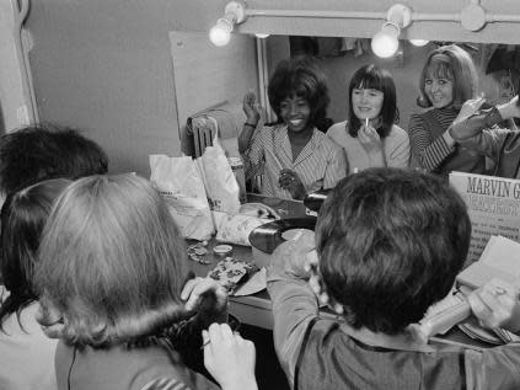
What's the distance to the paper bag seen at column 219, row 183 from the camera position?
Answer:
about 257.8 cm
